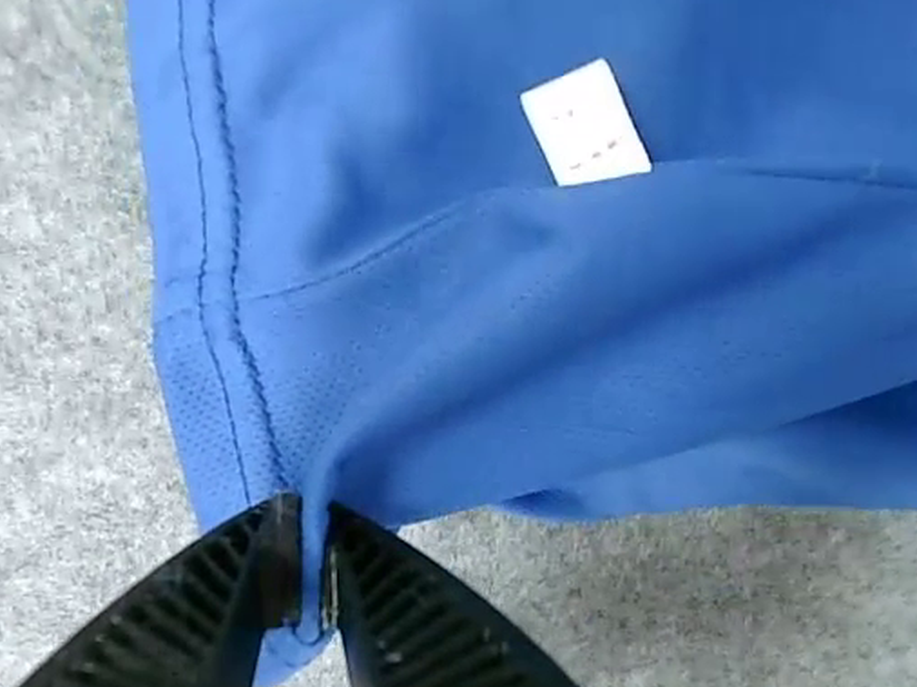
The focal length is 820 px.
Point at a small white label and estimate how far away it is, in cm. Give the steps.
Location: (586, 125)
Opposite edges: (561, 76), (605, 180)
Size in pixels = sqrt((605 - 561)^2 + (180 - 76)^2) = 113 px
Real size: about 2.1 cm
Distance from the camera = focal length * real size / size in pixels = 820 * 2.1 / 113 = 15.2 cm
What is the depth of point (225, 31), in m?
0.16
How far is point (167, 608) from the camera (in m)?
0.10
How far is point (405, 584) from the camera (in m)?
0.11
